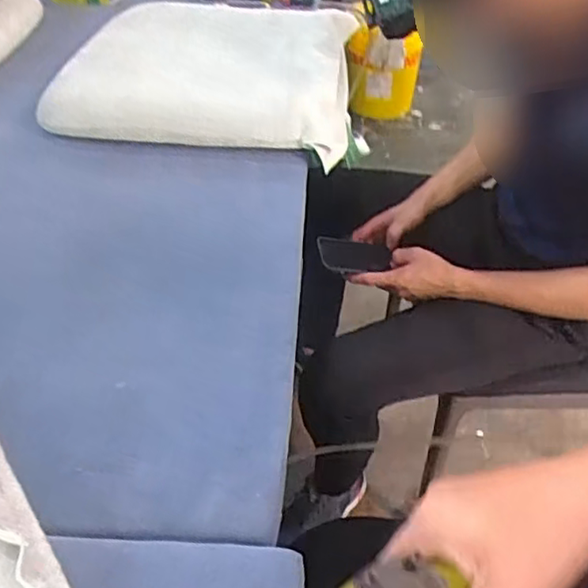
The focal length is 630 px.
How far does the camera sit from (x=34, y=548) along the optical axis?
42.7cm

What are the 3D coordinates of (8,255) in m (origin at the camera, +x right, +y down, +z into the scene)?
(-0.325, -0.044, 0.722)

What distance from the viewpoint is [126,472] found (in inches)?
20.76

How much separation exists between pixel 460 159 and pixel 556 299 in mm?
330

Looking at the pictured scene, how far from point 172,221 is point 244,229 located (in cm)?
8.9

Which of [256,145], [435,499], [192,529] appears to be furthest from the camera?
[256,145]

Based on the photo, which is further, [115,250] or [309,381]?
[309,381]

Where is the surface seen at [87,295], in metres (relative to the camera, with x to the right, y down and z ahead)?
(-0.222, 0.002, 0.683)

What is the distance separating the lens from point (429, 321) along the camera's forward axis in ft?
3.212

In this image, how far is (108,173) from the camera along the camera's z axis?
0.852m

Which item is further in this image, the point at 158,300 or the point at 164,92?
the point at 164,92

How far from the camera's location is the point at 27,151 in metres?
0.928

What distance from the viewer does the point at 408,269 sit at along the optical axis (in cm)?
100.7

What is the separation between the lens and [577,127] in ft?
2.632

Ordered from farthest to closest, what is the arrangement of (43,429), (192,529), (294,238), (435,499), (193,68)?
(193,68) > (294,238) > (43,429) > (192,529) > (435,499)

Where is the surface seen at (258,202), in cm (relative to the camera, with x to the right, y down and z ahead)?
(-4.6, -11.8, 82.3)

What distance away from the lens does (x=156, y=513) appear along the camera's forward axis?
0.501 m

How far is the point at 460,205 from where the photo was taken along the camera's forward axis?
3.800 feet

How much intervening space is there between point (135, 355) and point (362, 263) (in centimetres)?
53.5

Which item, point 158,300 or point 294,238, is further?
point 294,238

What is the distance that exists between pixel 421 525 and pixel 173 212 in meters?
0.528

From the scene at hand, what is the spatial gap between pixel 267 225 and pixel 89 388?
30.7 centimetres

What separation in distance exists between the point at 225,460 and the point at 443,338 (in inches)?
20.11
